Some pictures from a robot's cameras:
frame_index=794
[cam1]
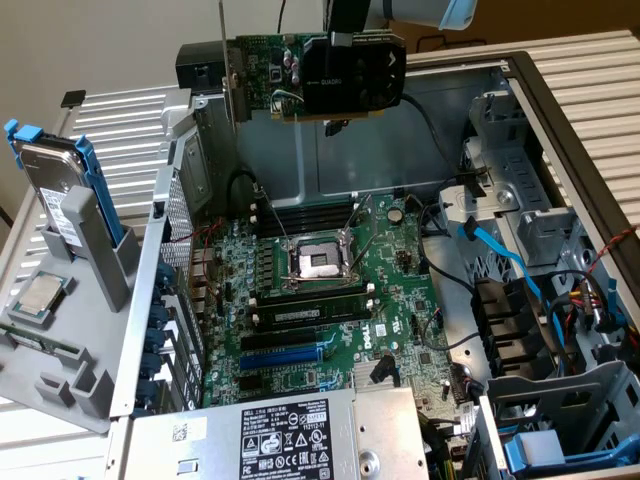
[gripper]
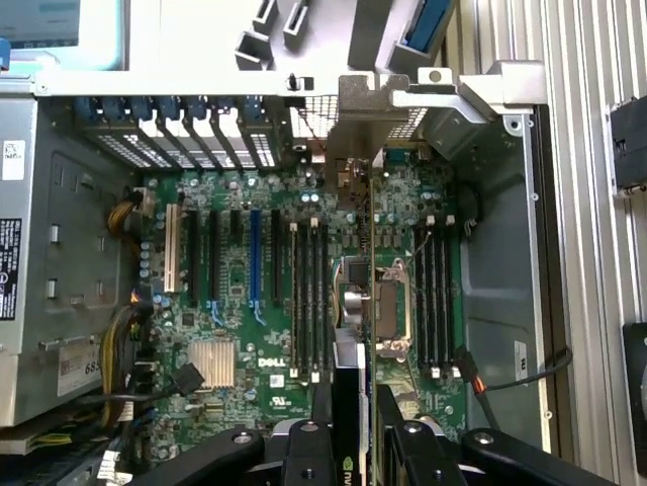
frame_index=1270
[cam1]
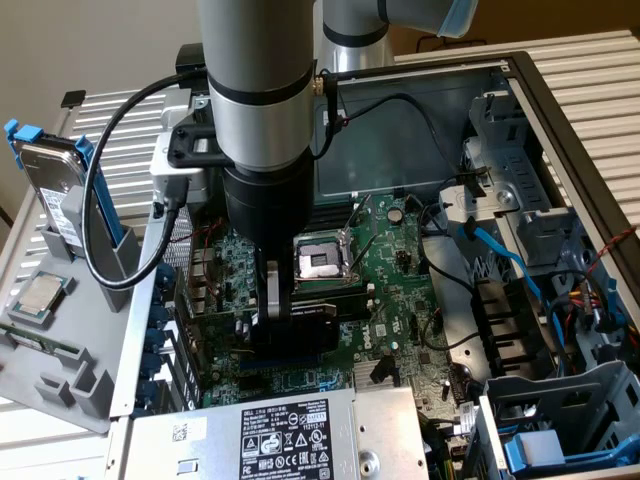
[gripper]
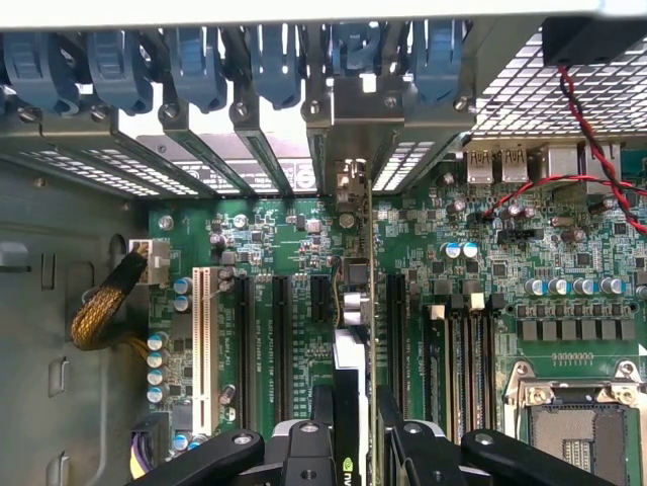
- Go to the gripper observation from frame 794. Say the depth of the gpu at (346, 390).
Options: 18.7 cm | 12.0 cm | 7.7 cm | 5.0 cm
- 12.0 cm
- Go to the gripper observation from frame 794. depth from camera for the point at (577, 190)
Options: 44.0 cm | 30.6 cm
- 44.0 cm
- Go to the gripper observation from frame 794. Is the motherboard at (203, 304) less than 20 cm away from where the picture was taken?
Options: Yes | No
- No
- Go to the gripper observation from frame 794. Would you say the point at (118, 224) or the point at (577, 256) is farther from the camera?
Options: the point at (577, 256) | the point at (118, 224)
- the point at (577, 256)
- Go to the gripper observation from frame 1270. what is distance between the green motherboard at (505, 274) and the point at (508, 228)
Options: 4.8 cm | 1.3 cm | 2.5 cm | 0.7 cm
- 2.5 cm
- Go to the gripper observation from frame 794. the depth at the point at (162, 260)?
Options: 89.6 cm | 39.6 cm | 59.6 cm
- 39.6 cm
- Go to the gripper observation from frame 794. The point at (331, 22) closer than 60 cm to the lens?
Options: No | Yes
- Yes
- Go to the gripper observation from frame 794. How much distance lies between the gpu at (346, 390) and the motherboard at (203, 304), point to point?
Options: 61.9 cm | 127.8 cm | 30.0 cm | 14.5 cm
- 30.0 cm
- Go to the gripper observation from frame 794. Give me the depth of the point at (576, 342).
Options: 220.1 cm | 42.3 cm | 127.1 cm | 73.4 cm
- 42.3 cm
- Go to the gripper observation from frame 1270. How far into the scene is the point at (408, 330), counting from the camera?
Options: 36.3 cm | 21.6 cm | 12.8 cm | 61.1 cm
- 21.6 cm
